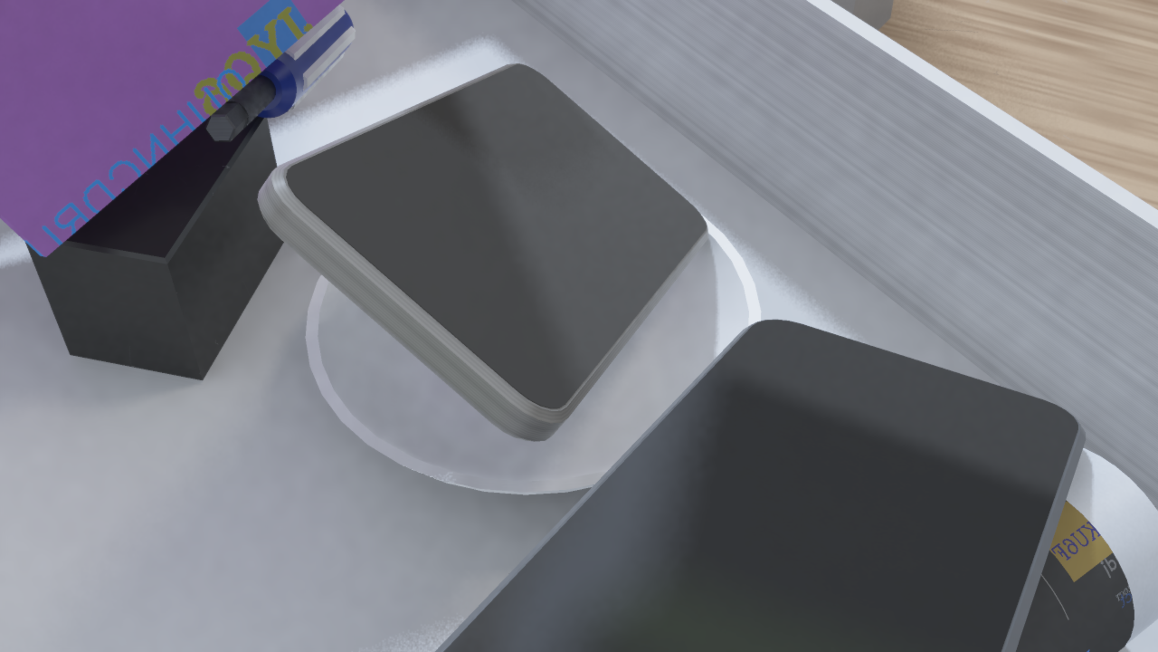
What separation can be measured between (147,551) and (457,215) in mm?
119

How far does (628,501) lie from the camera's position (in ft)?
0.799

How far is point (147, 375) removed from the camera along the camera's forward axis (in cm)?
36.9

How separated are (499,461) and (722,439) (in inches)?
3.51

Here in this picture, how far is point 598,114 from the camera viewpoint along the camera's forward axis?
0.445 metres

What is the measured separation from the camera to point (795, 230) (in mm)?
406

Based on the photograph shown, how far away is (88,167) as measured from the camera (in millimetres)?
323

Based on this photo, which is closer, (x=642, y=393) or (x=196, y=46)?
(x=196, y=46)

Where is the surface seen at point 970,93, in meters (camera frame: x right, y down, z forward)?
(0.093, -0.055, 0.332)

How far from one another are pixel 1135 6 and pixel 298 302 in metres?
0.309

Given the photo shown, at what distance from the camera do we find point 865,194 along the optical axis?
376mm

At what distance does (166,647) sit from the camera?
0.313 meters

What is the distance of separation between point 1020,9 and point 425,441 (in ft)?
0.913

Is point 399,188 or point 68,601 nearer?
point 399,188

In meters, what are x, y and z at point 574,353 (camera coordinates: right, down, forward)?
(-0.001, 0.005, 0.268)

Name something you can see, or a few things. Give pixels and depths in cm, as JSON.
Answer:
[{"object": "block", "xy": [168, 258], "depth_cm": 33.7}]

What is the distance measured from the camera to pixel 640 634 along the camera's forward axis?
212 millimetres

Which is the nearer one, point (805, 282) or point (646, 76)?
point (805, 282)
